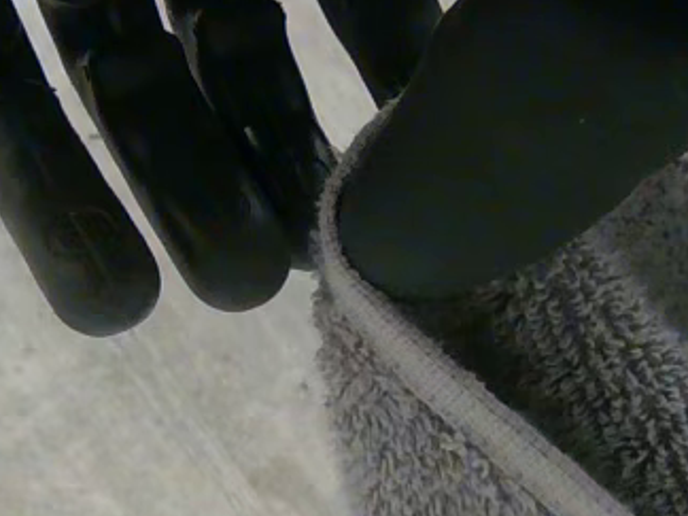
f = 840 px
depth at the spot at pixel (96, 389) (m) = 0.646
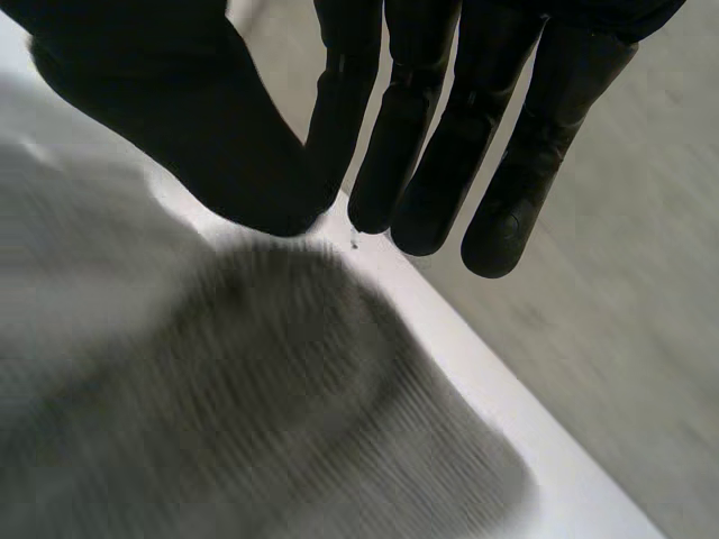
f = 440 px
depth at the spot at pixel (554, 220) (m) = 0.588
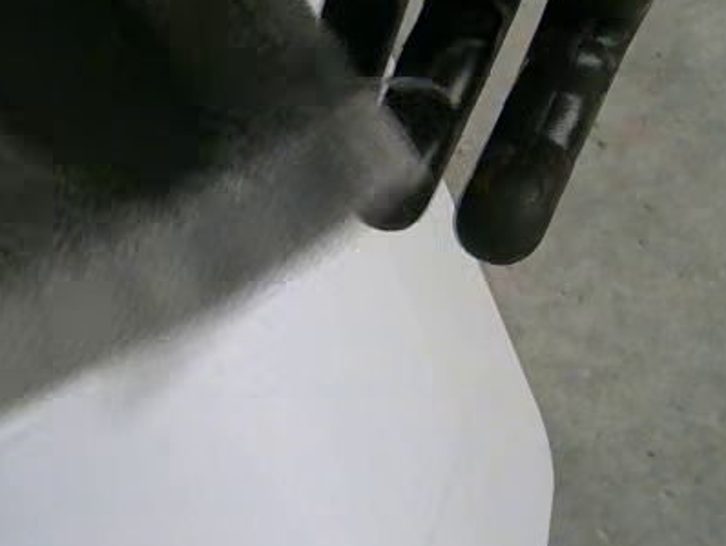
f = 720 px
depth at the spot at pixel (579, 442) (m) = 0.595
